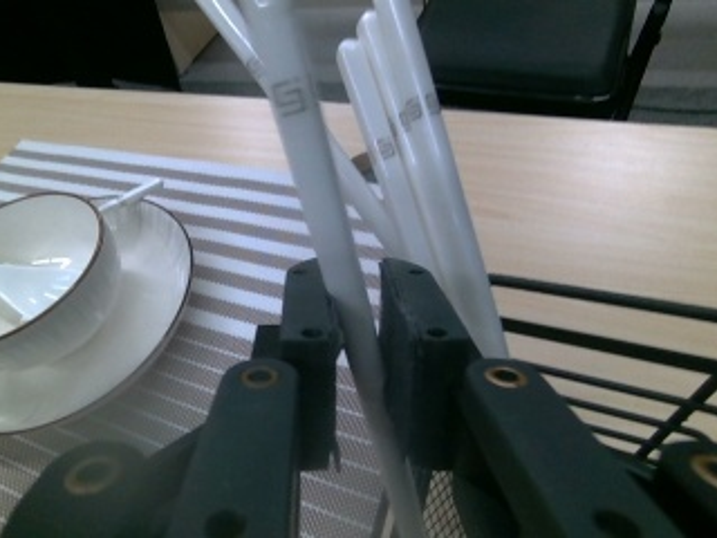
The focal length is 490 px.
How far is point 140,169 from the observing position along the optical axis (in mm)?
419

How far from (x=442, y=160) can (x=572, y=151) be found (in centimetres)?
28.9

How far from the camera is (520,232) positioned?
1.079 ft

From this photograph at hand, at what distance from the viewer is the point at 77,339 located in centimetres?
25.9

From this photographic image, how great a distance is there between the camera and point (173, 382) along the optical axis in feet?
0.928

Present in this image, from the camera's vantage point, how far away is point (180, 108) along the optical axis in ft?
1.553

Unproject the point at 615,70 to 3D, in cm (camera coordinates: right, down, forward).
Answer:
(40.4, -31.5, 80.9)

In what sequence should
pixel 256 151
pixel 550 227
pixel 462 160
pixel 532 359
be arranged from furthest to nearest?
pixel 256 151
pixel 462 160
pixel 550 227
pixel 532 359

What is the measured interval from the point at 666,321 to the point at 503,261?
0.298ft

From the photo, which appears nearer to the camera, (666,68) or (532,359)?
(532,359)

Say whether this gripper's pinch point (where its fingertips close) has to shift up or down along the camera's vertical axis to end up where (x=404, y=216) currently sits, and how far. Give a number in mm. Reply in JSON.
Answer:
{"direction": "up", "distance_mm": 21}

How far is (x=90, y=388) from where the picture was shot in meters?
0.275

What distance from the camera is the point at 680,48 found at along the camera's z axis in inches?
59.72

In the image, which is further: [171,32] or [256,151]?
[171,32]

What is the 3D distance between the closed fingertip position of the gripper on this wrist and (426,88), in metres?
0.056

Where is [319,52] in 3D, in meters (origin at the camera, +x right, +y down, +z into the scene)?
(-0.149, -0.807, 1.803)

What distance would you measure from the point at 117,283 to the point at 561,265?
271 millimetres

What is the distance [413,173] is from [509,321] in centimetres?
4.7

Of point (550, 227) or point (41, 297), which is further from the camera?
point (550, 227)

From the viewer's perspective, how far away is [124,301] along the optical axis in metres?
0.317

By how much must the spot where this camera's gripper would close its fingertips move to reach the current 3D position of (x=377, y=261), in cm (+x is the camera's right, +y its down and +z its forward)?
(1.4, -1.3, 21.1)

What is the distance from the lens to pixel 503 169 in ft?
1.204

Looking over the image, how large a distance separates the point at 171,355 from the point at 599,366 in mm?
245

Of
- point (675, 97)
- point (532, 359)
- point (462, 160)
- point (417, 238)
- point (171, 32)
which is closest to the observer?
point (417, 238)

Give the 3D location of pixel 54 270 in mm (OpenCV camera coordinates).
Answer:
(-194, 1, 293)

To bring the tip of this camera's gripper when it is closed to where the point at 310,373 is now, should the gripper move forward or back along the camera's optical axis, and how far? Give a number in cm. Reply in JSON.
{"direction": "back", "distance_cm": 3.8}

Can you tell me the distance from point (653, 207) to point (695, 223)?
0.080 feet
